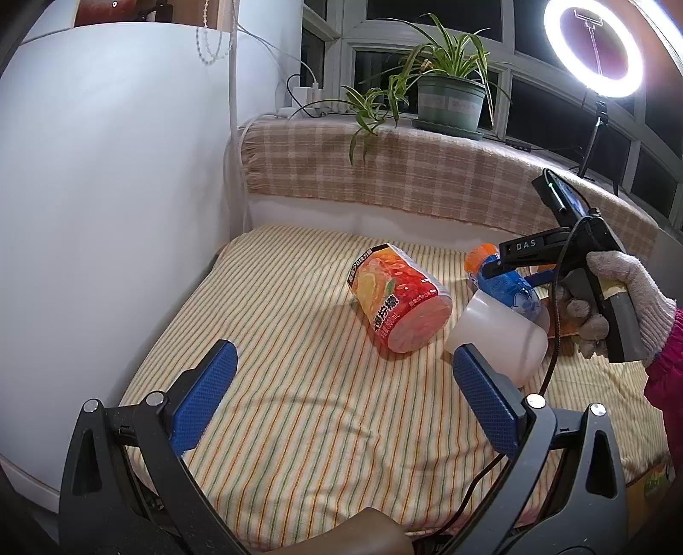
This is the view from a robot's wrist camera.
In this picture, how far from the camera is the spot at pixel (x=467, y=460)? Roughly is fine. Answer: ~16 centimetres
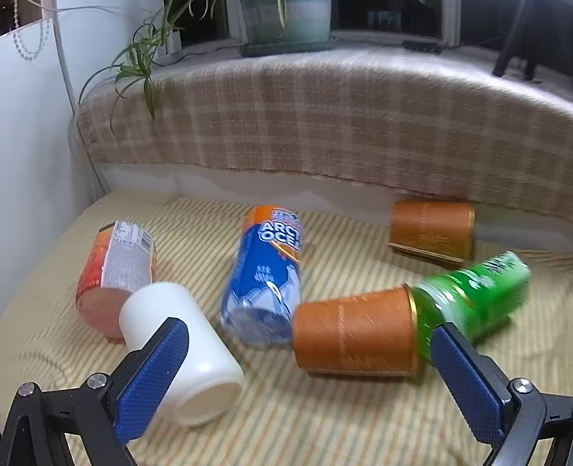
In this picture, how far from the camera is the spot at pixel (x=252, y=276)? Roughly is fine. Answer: ~22 centimetres
